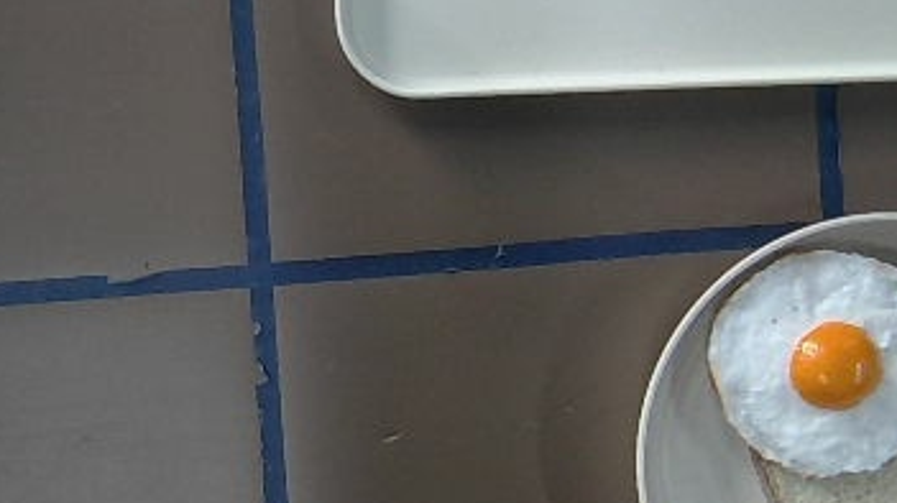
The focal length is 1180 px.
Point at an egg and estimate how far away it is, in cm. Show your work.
Location: (824, 345)
Opposite edges: (811, 254), (840, 472)
Size in the image = sqrt((840 - 811)**2 + (472 - 254)**2) = 220 px
True size ~ 8.7 cm
Distance = focal length * true size / size in the image = 1180 * 8.7 / 220 = 46.7 cm
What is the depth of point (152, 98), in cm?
49.4
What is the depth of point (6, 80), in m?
0.494
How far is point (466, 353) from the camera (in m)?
0.498
